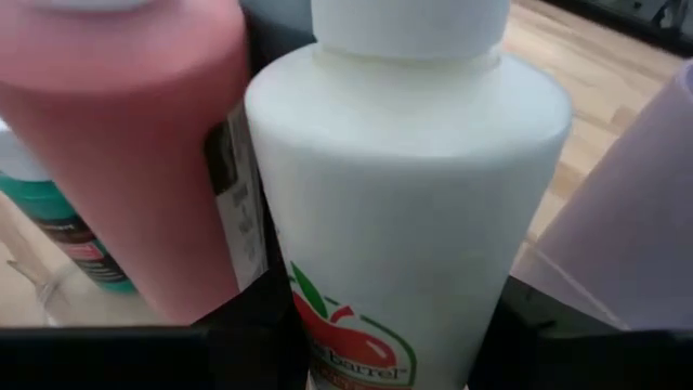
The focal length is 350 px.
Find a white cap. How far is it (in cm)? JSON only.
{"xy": [395, 28], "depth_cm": 4.3}
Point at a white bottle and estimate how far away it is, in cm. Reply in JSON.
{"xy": [409, 124], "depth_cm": 4.4}
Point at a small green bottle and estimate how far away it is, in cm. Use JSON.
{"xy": [27, 185], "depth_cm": 10.4}
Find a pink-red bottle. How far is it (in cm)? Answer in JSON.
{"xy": [123, 72], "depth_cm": 5.5}
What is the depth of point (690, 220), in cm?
10.2
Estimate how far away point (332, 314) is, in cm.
6.2
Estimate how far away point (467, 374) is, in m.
0.081
